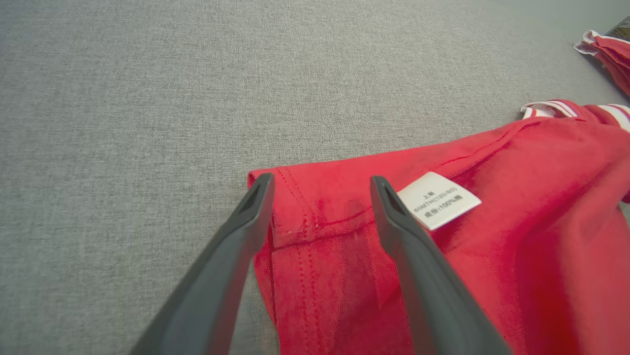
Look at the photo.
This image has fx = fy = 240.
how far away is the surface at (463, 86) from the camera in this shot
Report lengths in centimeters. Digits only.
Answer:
20.4
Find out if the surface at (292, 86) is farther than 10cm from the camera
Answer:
yes
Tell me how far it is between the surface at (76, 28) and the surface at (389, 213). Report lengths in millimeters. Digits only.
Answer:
221
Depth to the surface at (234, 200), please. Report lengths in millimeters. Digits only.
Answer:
125
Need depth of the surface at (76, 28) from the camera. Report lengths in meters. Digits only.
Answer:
0.148
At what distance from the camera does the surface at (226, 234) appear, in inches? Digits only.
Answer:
3.0
